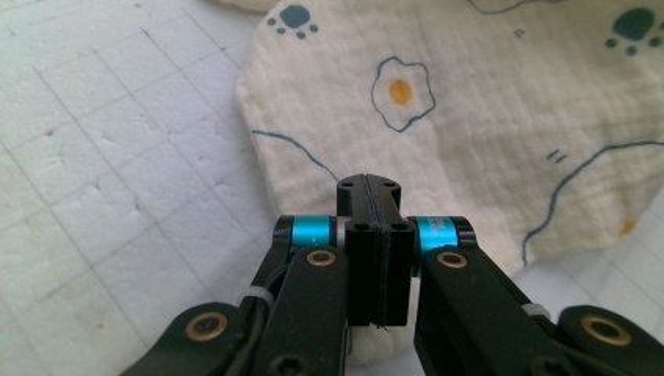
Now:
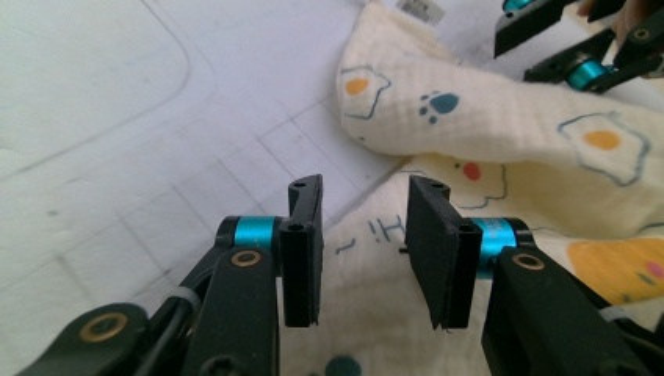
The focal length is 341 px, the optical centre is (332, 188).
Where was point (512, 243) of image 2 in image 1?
on the gripper
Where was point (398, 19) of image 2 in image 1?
out of view
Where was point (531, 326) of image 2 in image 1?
on the gripper
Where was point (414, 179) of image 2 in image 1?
on the gripper
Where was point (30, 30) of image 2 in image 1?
out of view
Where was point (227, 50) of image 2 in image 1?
out of view
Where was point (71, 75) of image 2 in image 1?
out of view
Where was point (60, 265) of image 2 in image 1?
[145, 36]
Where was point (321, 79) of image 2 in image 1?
out of view
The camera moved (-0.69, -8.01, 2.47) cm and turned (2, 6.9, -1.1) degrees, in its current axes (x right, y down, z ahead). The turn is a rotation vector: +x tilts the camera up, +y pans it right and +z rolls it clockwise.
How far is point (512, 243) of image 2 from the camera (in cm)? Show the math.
Same point in image 1: it moves with the camera, so can't triangulate
Depth ≈ 7.8 cm
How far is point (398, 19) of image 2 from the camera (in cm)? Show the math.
Same point in image 1: out of view, so can't triangulate
Depth ≈ 19.9 cm
